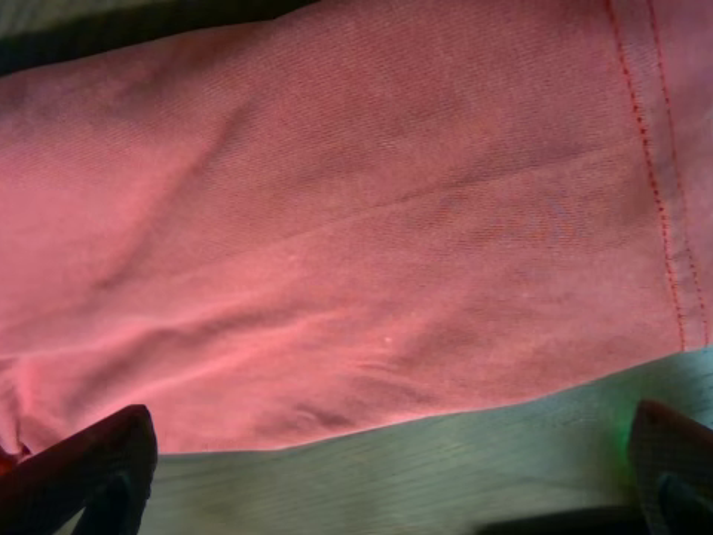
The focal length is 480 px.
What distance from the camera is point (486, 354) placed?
162 mm

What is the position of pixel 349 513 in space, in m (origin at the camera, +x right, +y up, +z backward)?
(-0.004, -0.151, -0.296)

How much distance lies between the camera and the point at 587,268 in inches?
4.99

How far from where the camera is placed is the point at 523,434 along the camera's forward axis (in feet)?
0.679

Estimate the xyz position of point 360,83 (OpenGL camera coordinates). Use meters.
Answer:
(0.001, 0.042, -0.111)

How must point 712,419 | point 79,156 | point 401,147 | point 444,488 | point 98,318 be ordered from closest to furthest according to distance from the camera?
point 401,147, point 79,156, point 712,419, point 98,318, point 444,488

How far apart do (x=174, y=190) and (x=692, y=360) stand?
179 mm

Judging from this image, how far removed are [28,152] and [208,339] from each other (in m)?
0.095

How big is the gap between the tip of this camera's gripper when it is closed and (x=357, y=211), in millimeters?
66

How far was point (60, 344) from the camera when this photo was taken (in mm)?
226

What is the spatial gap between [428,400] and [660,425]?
4.43 inches

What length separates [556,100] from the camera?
0.101m

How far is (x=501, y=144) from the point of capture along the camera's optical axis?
0.111 m

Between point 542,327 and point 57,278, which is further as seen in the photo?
point 57,278

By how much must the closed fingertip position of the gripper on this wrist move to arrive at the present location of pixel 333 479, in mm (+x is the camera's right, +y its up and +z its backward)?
(-19, -85, -179)

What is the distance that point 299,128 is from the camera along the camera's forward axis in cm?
12.1

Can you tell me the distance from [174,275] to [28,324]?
3.70 inches

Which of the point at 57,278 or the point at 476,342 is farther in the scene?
the point at 57,278

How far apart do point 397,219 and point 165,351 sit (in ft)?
0.455

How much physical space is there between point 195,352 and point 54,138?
10.7 cm

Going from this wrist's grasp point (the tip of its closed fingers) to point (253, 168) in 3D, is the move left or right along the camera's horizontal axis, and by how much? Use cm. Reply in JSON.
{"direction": "left", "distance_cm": 3.4}

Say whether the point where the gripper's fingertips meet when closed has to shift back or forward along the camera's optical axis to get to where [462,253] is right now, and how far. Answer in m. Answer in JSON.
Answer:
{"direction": "forward", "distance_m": 0.042}

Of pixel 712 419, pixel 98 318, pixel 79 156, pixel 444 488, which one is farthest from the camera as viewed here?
pixel 444 488

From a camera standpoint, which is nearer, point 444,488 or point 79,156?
point 79,156

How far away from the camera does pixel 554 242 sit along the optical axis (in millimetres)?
125

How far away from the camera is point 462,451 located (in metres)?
0.226

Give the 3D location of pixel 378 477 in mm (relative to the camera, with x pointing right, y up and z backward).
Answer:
(12, -114, -261)
